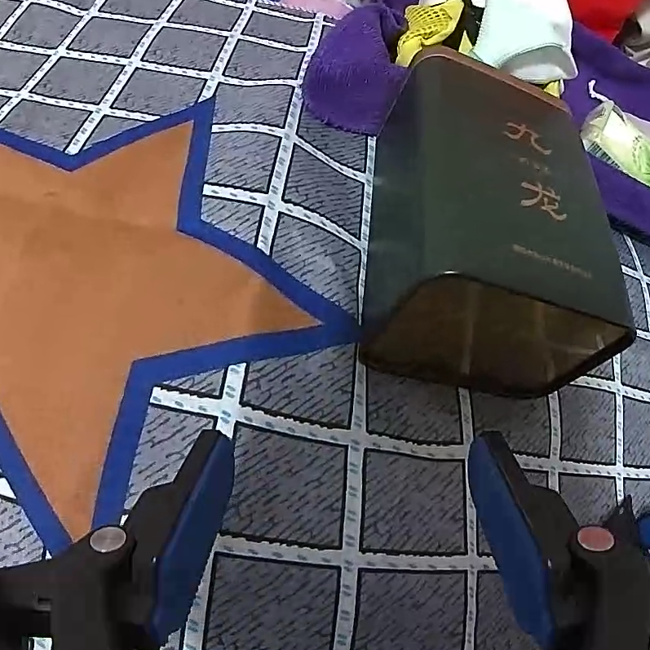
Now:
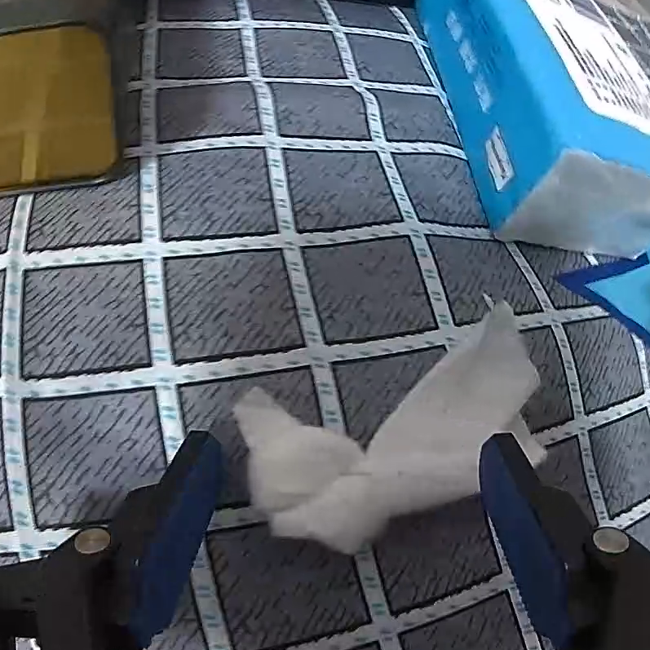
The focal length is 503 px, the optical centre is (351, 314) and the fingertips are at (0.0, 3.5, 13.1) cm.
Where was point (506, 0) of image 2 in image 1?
out of view
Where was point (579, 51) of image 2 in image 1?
out of view
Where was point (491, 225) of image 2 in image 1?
out of view
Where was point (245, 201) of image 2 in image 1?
[602, 436]
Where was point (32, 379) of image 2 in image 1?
[485, 557]
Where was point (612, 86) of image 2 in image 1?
out of view
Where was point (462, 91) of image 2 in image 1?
out of view
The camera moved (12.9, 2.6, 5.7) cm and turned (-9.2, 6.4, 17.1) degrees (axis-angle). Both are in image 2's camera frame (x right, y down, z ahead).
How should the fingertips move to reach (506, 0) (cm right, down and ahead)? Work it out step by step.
Same point in image 1: out of view, so can't triangulate
Depth ≈ 16.6 cm
Right of the camera ≈ 6.3 cm
Down from the camera ≈ -12.6 cm
Offset = (right, down, depth) - fingertips = (6.3, -12.6, 16.6) - (0.0, 3.5, 13.1) = (6.3, -16.1, 3.5) cm
Between the fingers? no
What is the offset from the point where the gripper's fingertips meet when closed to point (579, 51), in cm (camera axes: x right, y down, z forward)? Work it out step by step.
Same point in image 1: out of view, so can't triangulate
Depth ≈ 16.2 cm
Right of the camera ≈ 8.9 cm
Down from the camera ≈ -10.3 cm
Offset = (right, down, depth) - fingertips = (8.9, -10.3, 16.2) - (0.0, 3.5, 13.1) = (8.9, -13.8, 3.1) cm
Between the fingers? no
